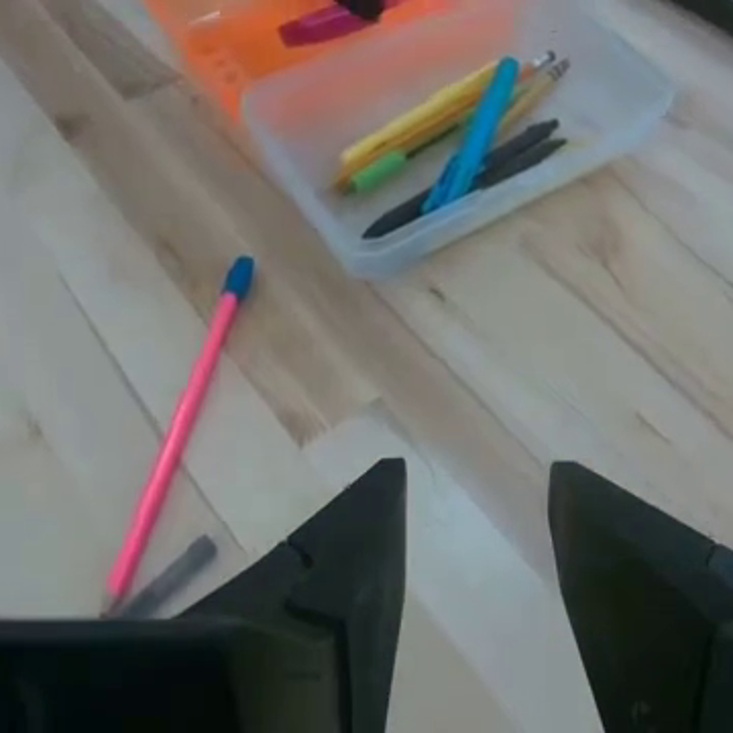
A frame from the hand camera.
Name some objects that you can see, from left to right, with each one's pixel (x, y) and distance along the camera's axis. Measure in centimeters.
- clear plastic container: [300, 119], 38.8 cm
- yellow pencil: [448, 121], 38.8 cm
- blue pen: [461, 170], 34.6 cm
- yellow pencil: [465, 92], 39.6 cm
- black pen: [524, 161], 37.7 cm
- black pen: [534, 137], 38.3 cm
- yellow pencil: [540, 86], 41.0 cm

